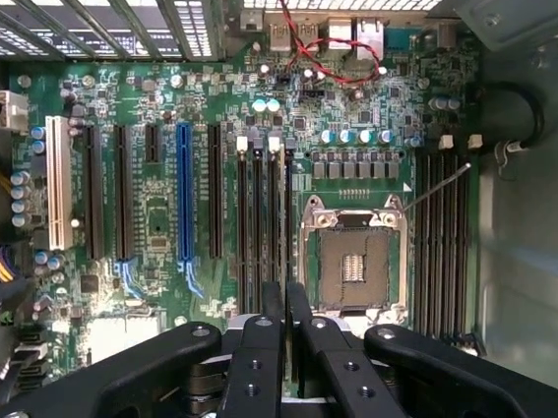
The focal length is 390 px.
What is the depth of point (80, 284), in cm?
26.6
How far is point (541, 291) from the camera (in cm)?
22.2
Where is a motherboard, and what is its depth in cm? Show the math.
Position in the image: (177, 187)
Edges: (13, 222), (476, 172)
Size in the image = √((476 - 13)² + (222 - 172)²) = 466 px
Physical size ≈ 31.9 cm
Depth = focal length · physical size / size in the image = 390 · 31.9 / 466 = 26.7 cm
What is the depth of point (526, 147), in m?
0.234
